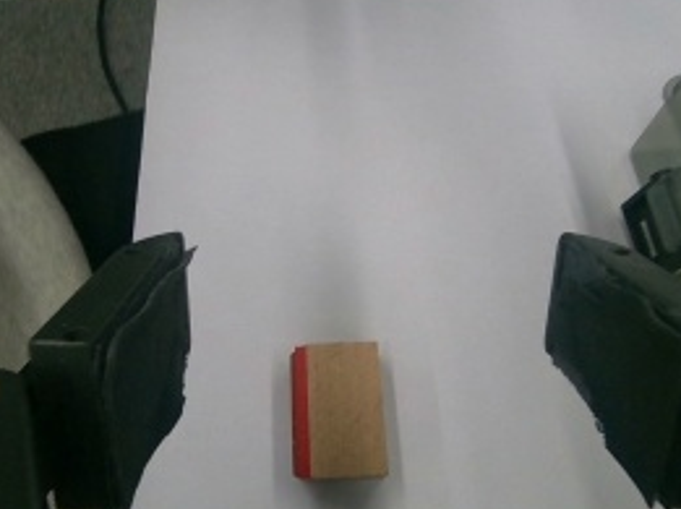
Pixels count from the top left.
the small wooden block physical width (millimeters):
24
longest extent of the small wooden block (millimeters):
34
